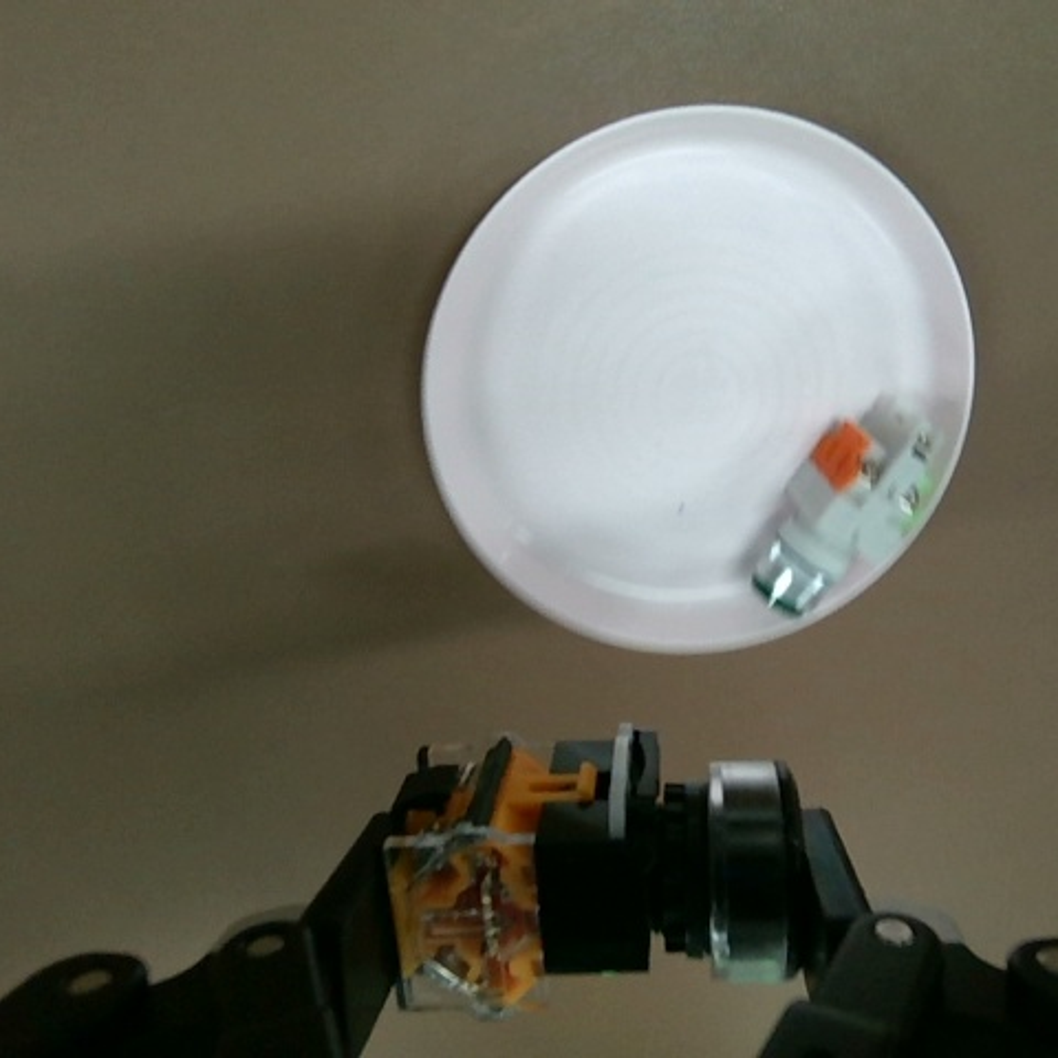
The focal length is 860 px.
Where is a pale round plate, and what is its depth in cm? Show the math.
Pixel: (704, 285)
Opposite edges: (424, 379), (970, 379)
Apparent span = 970 − 424 = 546 px
Actual span ≈ 18.2 cm
Distance = focal length × actual span / apparent span = 860 × 18.2 / 546 = 28.7 cm
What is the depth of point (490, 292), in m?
0.27
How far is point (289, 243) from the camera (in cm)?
26.7
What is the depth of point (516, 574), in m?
0.30
